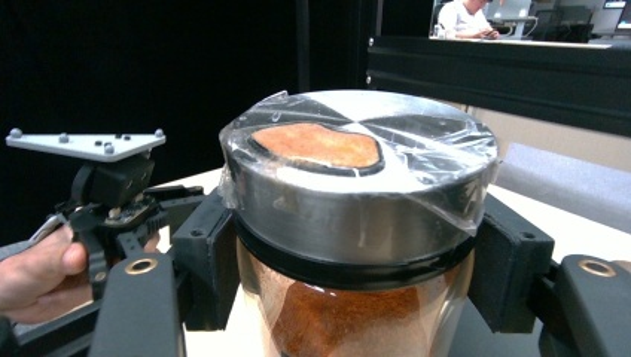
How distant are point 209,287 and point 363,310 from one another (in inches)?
1.36

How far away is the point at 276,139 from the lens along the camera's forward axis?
7.1 cm

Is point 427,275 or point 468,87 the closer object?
point 427,275

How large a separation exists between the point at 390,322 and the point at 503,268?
2.9 cm

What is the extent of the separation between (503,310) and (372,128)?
5.2cm

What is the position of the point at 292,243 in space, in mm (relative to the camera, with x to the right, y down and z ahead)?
(-4, 12, 62)

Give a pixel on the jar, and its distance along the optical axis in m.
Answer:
(357, 171), 0.059 m

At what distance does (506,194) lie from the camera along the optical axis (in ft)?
1.796

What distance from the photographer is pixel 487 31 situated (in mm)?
2853

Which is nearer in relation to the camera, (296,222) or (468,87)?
(296,222)

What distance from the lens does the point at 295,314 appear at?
2.71 inches

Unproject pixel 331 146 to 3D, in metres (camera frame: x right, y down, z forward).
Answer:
(0.003, -0.007, 0.068)

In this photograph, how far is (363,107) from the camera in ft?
0.296

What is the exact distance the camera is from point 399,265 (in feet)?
0.200

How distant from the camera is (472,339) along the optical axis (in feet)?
0.959

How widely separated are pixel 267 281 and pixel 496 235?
5.3 centimetres

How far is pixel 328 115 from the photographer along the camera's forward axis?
8.5cm
